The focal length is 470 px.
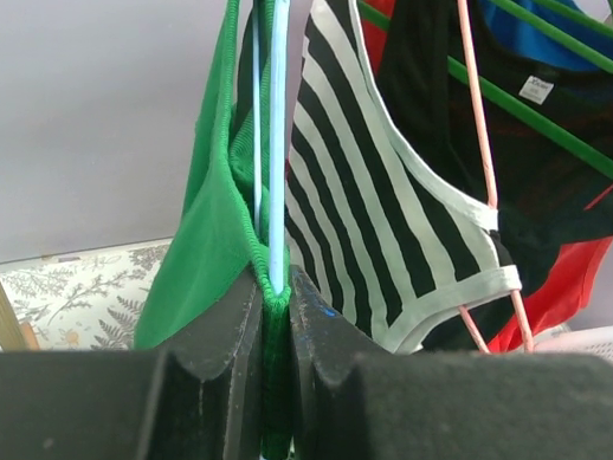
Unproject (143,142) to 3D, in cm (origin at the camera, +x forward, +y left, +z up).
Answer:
(52.3, 18.8, 10.1)

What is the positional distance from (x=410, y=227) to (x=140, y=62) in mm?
315

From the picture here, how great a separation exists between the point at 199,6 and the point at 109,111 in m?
0.146

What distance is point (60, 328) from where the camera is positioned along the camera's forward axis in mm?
525

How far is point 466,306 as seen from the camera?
0.289 meters

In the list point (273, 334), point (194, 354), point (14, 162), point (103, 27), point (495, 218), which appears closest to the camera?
point (194, 354)

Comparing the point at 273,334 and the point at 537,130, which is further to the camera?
the point at 537,130

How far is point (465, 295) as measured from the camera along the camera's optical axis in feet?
0.932

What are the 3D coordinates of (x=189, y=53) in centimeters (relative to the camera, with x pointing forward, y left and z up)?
(46.3, 11.9, 18.0)

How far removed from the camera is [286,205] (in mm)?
478

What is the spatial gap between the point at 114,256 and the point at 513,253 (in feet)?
1.563

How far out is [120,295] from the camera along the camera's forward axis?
572 millimetres

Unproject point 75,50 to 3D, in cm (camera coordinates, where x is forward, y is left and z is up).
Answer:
(41.1, 21.4, 16.6)

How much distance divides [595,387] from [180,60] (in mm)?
493

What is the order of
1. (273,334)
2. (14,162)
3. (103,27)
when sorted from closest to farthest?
(273,334), (103,27), (14,162)

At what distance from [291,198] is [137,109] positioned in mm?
194

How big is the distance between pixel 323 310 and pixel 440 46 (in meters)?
0.366

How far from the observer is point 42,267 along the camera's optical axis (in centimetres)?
56.5

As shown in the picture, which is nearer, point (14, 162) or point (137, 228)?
point (14, 162)

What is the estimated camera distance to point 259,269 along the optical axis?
0.392ft

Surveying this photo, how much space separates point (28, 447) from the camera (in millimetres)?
28

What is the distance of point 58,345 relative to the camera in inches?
20.13

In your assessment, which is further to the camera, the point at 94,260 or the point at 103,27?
the point at 94,260
